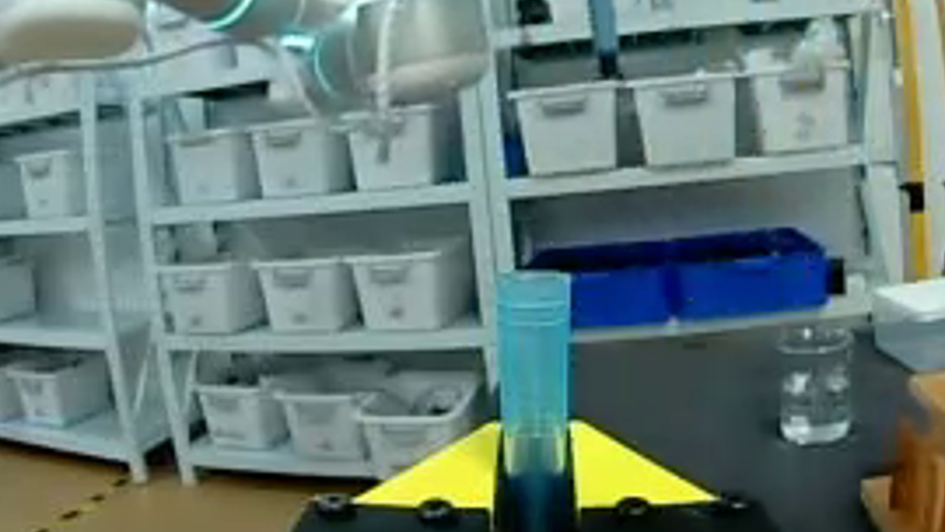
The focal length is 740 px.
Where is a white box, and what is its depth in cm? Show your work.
Position in the image: (568, 124)
Endpoints: (523, 133), (613, 124)
Apparent size = √((613 - 523)² + (133 - 124)²) = 90 px
Actual size ≈ 24.4 cm
Distance from the camera = focal length × actual size / apparent size = 740 × 24.4 / 90 = 200.6 cm
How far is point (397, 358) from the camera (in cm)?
246.6
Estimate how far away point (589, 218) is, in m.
2.557
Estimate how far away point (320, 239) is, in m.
2.621
